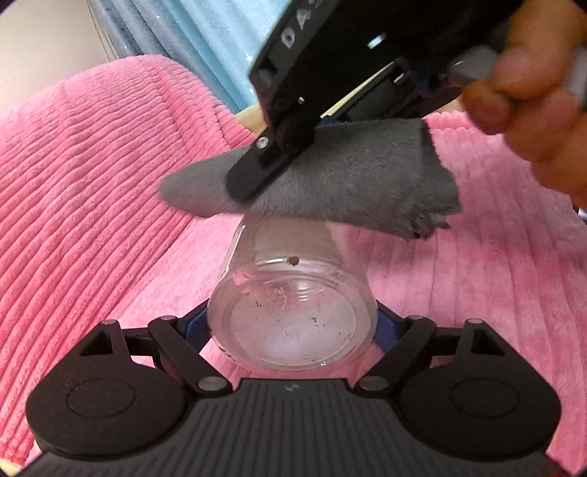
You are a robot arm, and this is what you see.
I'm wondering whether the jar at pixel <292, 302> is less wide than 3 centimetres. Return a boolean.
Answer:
false
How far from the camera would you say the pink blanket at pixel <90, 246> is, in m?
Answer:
0.328
